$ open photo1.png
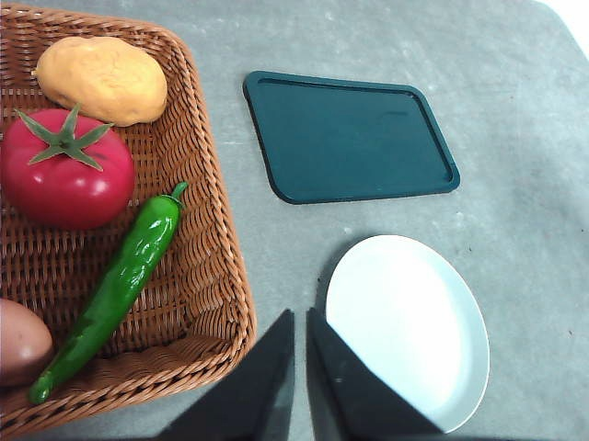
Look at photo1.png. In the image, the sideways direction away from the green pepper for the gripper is right.
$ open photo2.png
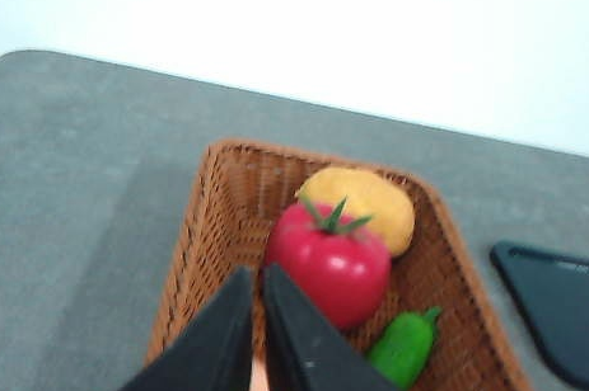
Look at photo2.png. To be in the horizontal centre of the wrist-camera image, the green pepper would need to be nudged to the left.
